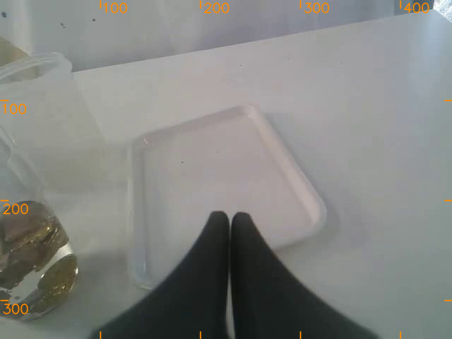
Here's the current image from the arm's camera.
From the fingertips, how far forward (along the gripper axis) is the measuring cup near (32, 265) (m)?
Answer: 0.141 metres.
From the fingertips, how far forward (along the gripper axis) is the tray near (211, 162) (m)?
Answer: 0.296 metres.
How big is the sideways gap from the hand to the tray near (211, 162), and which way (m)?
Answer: 0.015 metres left.
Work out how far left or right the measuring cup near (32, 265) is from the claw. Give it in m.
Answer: 0.160 metres left.
